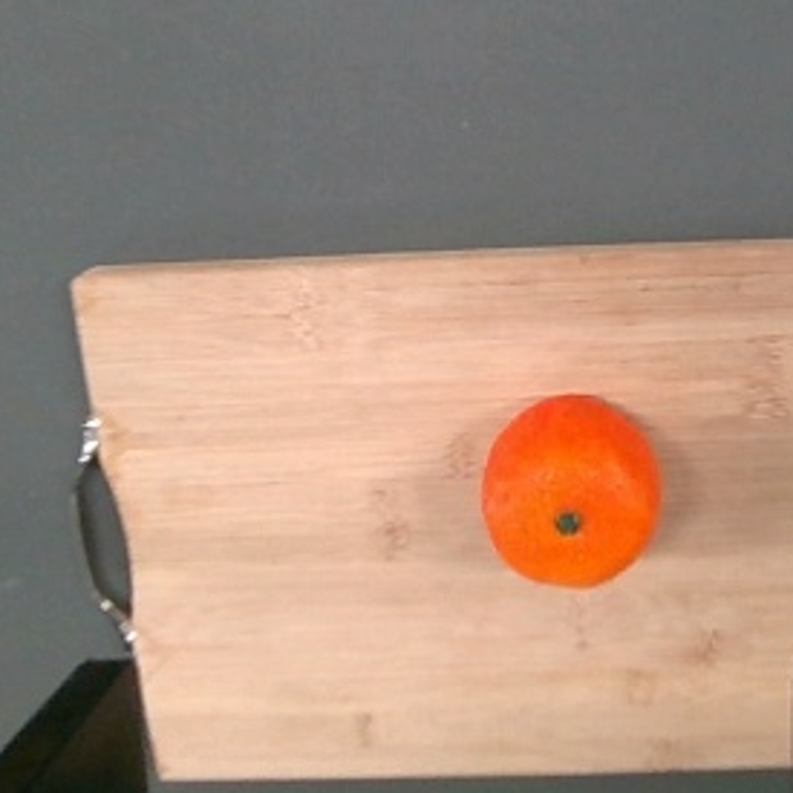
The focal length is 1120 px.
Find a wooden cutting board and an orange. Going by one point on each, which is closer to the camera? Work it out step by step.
Wooden cutting board: at (298, 410), depth ≈ 45.6 cm
Orange: at (575, 474), depth ≈ 40.1 cm
Compare the depths: 40.1 < 45.6
Closer to the camera: orange
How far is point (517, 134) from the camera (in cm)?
43.3
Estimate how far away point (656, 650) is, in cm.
48.1
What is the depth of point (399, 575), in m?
0.476
